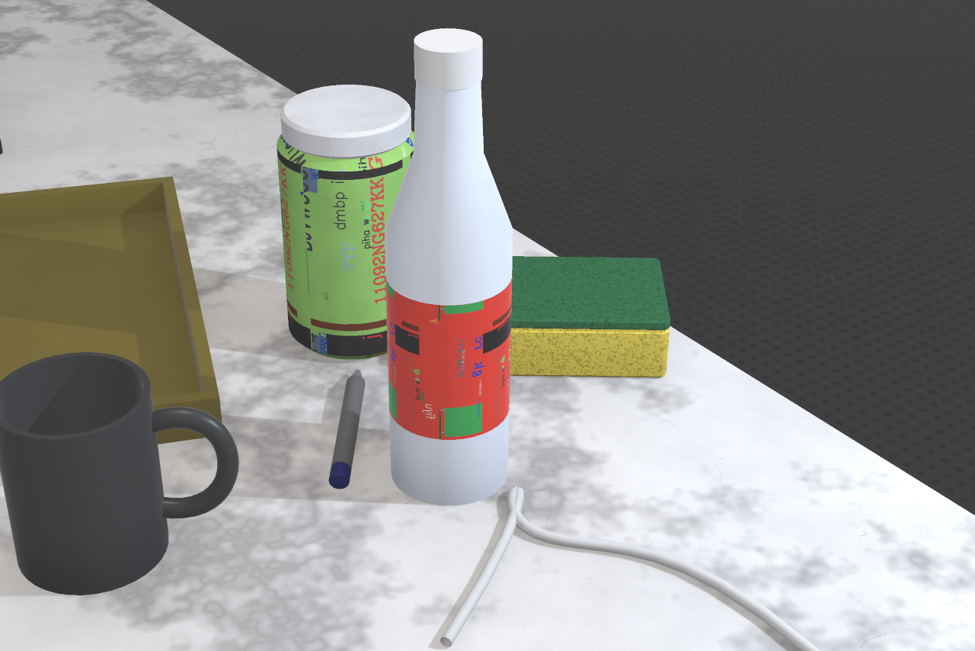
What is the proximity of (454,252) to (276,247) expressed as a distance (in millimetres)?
327

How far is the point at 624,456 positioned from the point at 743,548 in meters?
0.090

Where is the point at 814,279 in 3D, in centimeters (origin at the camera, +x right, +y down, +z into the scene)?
(47.2, -6.6, 220.7)

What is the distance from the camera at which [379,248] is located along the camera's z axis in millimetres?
837

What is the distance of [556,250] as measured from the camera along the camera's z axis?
227.5 centimetres

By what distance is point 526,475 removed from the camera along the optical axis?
2.565ft

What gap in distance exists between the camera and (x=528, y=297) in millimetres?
862

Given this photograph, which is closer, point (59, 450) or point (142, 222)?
point (59, 450)

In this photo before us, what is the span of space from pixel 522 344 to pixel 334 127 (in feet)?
0.518

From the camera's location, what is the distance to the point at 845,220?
236.9cm

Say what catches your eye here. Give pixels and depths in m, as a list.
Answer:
- pen [347,431]: 0.795 m
- mug [97,477]: 0.670 m

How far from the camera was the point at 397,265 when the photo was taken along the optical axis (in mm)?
703

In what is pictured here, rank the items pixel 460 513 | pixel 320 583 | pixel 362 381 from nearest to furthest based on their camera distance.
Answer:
pixel 320 583
pixel 460 513
pixel 362 381

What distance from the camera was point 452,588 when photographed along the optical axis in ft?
2.316

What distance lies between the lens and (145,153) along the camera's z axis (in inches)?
43.83

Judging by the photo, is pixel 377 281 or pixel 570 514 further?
pixel 377 281

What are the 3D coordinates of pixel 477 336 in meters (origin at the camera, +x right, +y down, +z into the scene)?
(-0.005, 0.005, 0.713)

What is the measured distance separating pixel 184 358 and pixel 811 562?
368 mm
